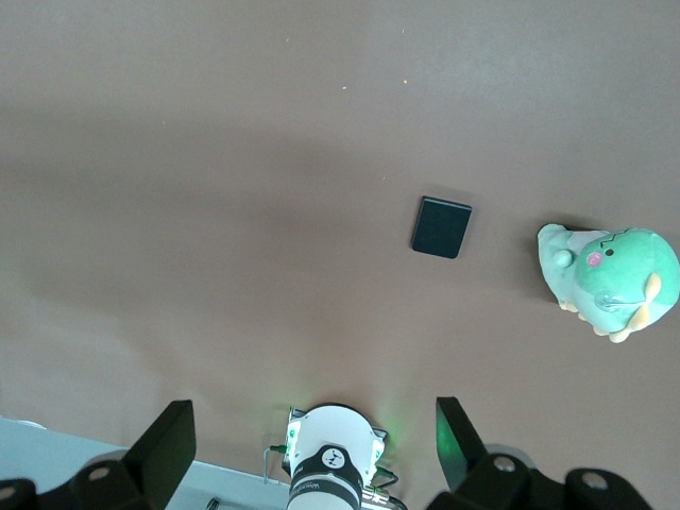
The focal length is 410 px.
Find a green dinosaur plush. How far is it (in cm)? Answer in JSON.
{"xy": [609, 278], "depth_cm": 45.4}
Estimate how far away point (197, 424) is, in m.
0.837
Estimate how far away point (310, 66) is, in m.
0.564
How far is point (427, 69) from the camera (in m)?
0.548
